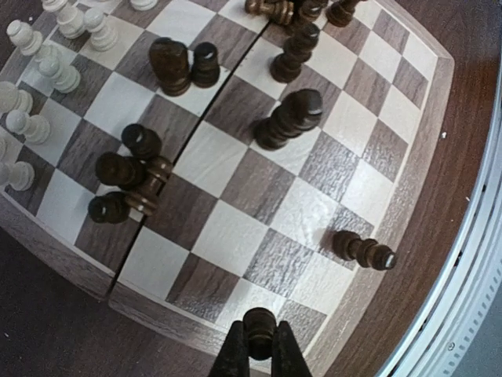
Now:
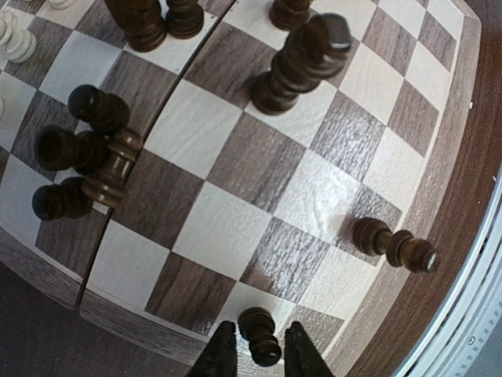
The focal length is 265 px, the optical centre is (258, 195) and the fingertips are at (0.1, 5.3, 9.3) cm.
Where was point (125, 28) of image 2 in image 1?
[163, 80]
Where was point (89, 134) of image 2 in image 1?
[130, 159]
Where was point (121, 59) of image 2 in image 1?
[155, 101]
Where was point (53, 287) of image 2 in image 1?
[87, 280]
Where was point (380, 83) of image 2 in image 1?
[356, 124]
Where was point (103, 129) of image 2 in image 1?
[143, 156]
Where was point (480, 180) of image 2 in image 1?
[453, 200]
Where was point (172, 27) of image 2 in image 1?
[195, 78]
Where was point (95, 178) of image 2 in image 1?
[137, 193]
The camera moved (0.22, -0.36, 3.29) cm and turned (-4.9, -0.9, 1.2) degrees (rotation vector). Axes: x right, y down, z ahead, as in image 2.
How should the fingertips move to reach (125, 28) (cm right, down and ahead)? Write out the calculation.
Match in image 1: (163, 80)
Lens distortion: too large to triangulate
Depth by eye ≈ 7.1 cm
Right of the camera ≈ -4.6 cm
Down from the camera ≈ -5.8 cm
Offset = (right, down, depth) - fingertips = (-4.6, -5.8, 7.1) - (0.1, 5.3, 9.3) = (-4.7, -11.1, -2.2) cm
Would the fingertips close on that exact spot? no
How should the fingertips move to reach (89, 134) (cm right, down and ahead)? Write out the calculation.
Match in image 1: (130, 159)
Lens distortion: too large to triangulate
Depth by eye ≈ 7.9 cm
Right of the camera ≈ -6.0 cm
Down from the camera ≈ -2.2 cm
Offset = (right, down, depth) - fingertips = (-6.0, -2.2, 7.9) - (0.1, 5.3, 9.3) = (-6.1, -7.5, -1.4) cm
Would the fingertips close on that exact spot? no
